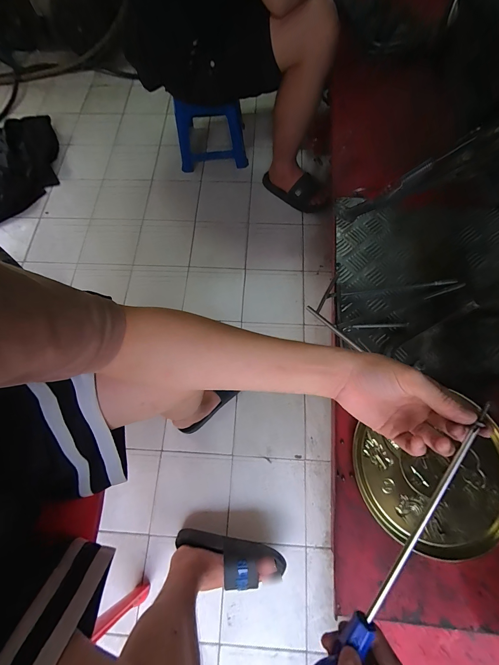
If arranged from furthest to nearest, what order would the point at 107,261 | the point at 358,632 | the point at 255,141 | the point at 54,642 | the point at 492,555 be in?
the point at 255,141
the point at 107,261
the point at 492,555
the point at 54,642
the point at 358,632

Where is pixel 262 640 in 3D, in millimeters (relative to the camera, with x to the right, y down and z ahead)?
(29, 699, 661)

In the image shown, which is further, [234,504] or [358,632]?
[234,504]

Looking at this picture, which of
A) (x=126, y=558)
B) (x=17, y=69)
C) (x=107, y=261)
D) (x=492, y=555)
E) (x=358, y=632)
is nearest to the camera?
(x=358, y=632)

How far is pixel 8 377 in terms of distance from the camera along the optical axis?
8.84 inches

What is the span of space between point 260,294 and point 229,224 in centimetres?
30.3

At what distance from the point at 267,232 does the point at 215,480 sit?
2.775 ft

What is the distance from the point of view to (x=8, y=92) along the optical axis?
4.736 feet

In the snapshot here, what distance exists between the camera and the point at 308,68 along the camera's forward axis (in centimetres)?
76.3

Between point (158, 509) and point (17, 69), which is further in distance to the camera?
point (17, 69)

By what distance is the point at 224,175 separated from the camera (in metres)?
1.172

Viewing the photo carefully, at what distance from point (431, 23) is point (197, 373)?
1319 mm

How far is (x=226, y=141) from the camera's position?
1222 mm

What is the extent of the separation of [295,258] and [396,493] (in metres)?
0.785

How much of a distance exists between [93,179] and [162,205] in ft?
1.090

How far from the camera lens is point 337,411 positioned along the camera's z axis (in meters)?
0.518

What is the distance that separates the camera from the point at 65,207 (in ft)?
3.723

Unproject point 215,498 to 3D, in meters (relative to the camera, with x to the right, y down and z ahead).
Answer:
(-0.090, 0.440, 0.772)

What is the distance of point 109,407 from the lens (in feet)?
1.175

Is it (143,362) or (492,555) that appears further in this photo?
(492,555)

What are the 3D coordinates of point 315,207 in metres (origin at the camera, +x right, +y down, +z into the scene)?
(0.243, -0.461, 1.071)

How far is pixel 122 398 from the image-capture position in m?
0.344

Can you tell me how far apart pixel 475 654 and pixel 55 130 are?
2.074 metres
